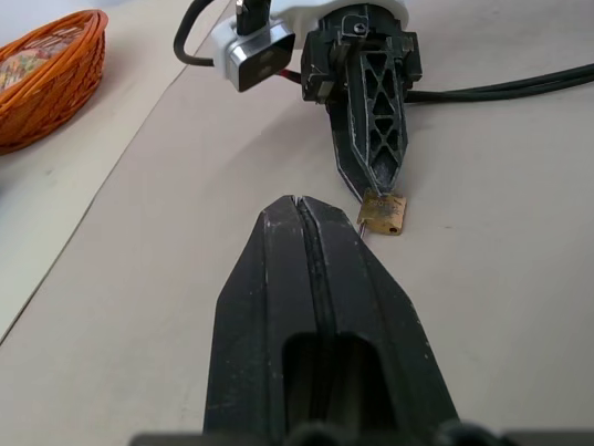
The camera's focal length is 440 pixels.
the lock width, estimated (millimeters): 22
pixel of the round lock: Can't see any round lock
